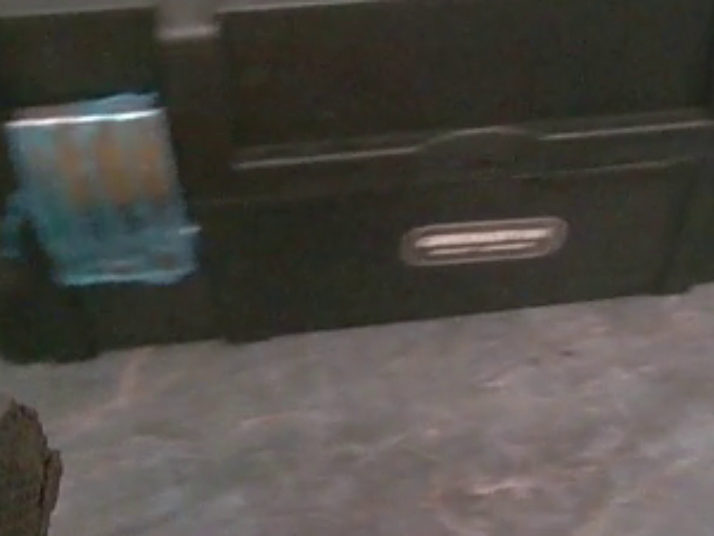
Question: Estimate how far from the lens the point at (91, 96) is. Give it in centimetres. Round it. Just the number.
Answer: 30

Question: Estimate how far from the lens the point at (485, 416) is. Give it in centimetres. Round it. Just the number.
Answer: 38

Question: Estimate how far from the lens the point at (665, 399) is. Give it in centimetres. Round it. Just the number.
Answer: 38

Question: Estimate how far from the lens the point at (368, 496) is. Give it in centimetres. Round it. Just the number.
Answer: 36

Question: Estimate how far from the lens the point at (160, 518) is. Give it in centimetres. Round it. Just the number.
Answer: 36

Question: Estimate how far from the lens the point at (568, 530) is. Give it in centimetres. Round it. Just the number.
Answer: 34

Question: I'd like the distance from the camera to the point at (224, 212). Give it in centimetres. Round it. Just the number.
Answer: 34

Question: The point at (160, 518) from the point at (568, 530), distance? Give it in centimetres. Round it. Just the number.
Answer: 15

